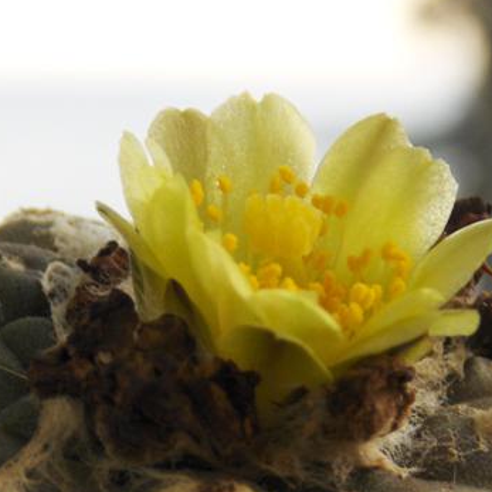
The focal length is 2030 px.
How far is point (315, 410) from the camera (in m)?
0.130
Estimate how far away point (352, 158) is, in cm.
14.0
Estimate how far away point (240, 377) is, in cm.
12.8
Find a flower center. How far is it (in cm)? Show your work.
Position in the image: (304, 251)
Edges: (190, 183), (397, 297)
Size in the image = √((397 − 190)² + (297 − 183)²) = 236 px
True size ≈ 1.6 cm
Depth = focal length × true size / size in the image = 2030 × 1.6 / 236 = 13.8 cm
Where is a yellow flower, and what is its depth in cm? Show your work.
Position in the image: (295, 238)
Edges: (99, 207), (465, 281)
Size in the image = √((465 − 99)² + (281 − 207)²) = 373 px
True size ≈ 2.5 cm
Depth = focal length × true size / size in the image = 2030 × 2.5 / 373 = 13.6 cm
